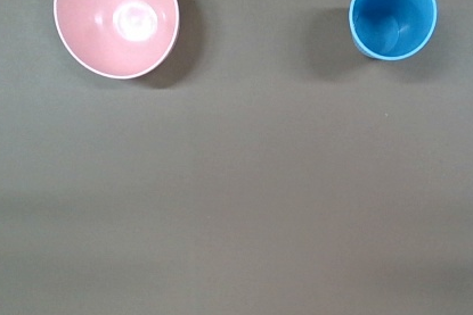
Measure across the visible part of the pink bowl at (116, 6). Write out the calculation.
Physical size ≈ 13.3 cm
Edges: (54, 11), (178, 11)
Size in pixels = 178 - 54 = 124 px
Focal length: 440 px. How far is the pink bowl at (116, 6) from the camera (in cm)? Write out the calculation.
Distance = focal length · physical size / size in pixels = 440 · 13.3 / 124 = 47.2 cm
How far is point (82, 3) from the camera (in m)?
0.488
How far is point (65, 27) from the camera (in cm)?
47.9
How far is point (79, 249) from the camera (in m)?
0.582
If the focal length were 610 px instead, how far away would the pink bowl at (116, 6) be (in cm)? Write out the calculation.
Distance = focal length · physical size / size in pixels = 610 · 13.3 / 124 = 65.4 cm
